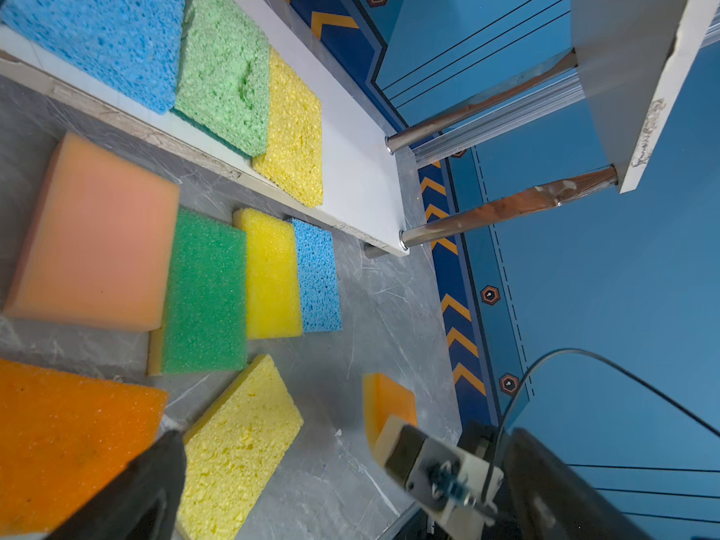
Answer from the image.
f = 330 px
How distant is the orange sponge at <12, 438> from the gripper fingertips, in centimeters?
Approximately 17.1 centimeters
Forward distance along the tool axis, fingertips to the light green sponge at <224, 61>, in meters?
Approximately 0.217 meters
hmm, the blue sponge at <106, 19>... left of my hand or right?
Left
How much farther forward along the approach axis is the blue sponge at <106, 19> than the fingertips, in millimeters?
Approximately 155 millimeters
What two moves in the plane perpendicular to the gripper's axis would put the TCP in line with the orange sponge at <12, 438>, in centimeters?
15.7 centimeters left, 5.2 centimeters down
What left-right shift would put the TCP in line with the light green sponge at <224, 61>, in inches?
3.4 inches left
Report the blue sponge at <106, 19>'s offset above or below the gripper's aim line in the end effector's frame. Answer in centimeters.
11.7 centimeters up
